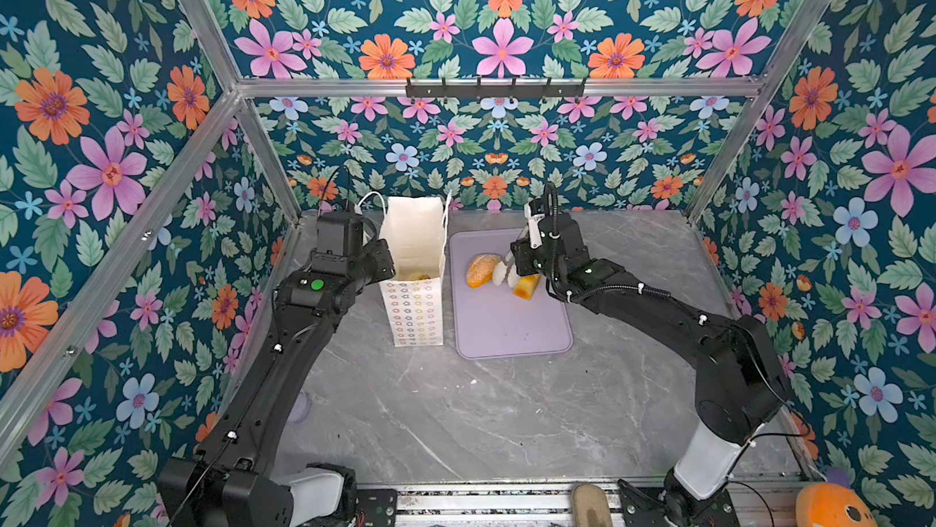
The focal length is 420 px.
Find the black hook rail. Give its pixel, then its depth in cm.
(444, 90), 93.1 cm
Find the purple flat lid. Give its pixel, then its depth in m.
(302, 407), 0.862 m
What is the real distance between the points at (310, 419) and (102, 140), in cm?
61.1
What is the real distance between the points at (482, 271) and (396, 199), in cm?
28.8
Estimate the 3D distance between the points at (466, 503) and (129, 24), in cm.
100.9
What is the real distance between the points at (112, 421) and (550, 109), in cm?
103.9
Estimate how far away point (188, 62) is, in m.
0.83
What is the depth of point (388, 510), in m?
0.76
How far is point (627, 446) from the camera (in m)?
0.83
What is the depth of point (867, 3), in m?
0.72
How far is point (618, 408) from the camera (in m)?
0.88
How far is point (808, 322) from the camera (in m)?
0.87
